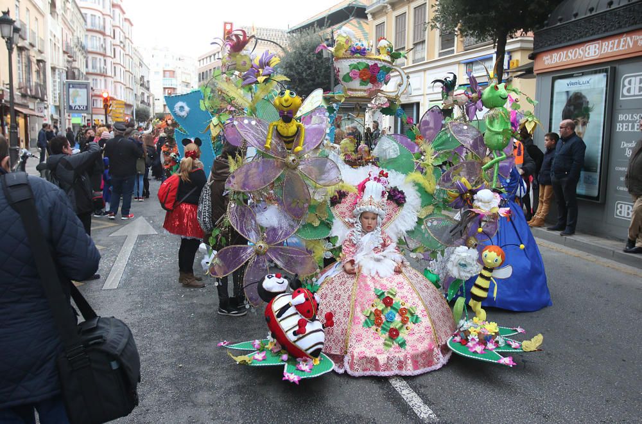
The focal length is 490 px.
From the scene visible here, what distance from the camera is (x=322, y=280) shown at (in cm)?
427

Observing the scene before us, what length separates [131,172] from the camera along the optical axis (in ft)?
33.1

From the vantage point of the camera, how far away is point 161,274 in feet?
21.6

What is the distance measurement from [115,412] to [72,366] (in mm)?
265

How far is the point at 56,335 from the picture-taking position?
82.2 inches

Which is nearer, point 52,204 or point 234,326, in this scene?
point 52,204

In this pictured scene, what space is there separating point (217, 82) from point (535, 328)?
3805 millimetres

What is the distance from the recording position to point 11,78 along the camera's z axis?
15992mm

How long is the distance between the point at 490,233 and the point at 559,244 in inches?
213

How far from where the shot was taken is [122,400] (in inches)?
81.7

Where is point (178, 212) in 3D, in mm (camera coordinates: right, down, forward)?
(-1715, 4, 5879)

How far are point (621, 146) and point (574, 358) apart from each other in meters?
5.71

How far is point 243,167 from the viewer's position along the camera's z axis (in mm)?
3938

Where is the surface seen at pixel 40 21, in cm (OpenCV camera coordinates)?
(-1987, -1350, 3456)

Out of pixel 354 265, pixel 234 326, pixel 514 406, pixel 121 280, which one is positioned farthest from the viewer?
pixel 121 280

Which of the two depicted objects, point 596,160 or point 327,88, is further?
point 327,88

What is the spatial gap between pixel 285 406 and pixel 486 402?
139 centimetres

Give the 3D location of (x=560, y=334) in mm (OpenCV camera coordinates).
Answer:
(2263, 1157, 4613)

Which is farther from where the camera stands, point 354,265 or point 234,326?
point 234,326

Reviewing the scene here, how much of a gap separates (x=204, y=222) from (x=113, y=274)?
7.08 ft

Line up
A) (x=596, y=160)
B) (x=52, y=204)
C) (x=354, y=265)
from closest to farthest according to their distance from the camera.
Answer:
(x=52, y=204)
(x=354, y=265)
(x=596, y=160)

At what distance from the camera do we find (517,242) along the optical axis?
18.0ft

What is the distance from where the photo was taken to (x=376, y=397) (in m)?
3.42
